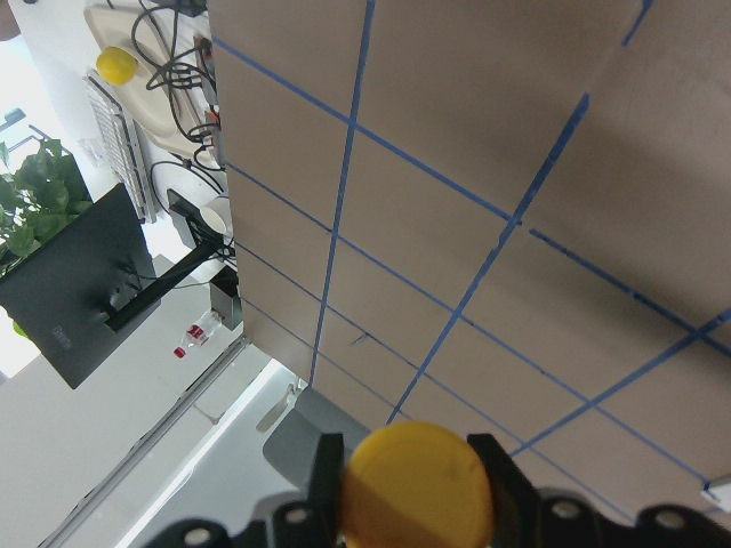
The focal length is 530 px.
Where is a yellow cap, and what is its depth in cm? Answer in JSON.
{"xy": [415, 491], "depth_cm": 13.2}
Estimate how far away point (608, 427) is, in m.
0.821
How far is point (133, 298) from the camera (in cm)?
134.2
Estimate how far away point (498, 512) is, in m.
0.125
